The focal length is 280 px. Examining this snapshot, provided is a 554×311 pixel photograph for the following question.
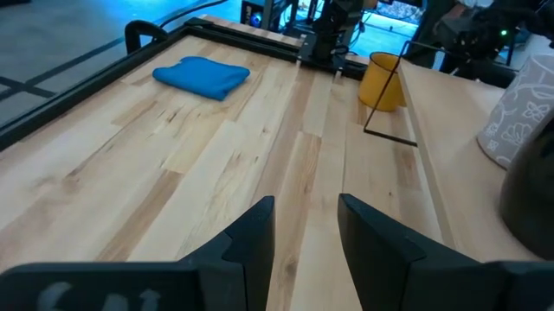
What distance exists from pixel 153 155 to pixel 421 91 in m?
0.39

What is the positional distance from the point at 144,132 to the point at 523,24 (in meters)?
0.64

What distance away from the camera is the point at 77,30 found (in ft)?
7.97

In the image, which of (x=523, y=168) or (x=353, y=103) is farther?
(x=353, y=103)

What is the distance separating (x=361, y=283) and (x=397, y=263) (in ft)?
0.08

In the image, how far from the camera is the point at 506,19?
46.3 cm

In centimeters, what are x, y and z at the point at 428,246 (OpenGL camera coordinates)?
(3.4, -2.0, -6.4)

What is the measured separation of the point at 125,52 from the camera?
7.601 ft

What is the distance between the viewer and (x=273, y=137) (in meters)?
0.49

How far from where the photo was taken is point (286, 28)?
298.1 cm

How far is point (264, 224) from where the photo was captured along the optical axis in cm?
7.9

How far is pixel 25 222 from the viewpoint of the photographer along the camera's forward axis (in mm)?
296

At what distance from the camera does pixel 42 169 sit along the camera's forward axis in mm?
349

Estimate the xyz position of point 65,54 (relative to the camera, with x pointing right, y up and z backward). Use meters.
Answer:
(-1.635, 0.792, -2.116)

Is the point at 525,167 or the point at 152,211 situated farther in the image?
the point at 152,211

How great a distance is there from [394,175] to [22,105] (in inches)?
81.72

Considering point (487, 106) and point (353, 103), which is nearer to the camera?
point (487, 106)
